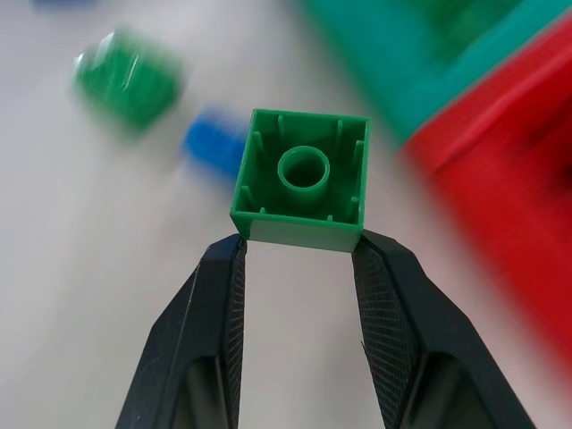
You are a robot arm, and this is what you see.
please estimate depth for the point at (523, 221)
Answer: 117 millimetres
How far apart, point to point, are the green block near (302, 179) and the point at (559, 273)?
Answer: 91 millimetres
From the camera, how far is the point at (549, 264)?
Answer: 114 millimetres
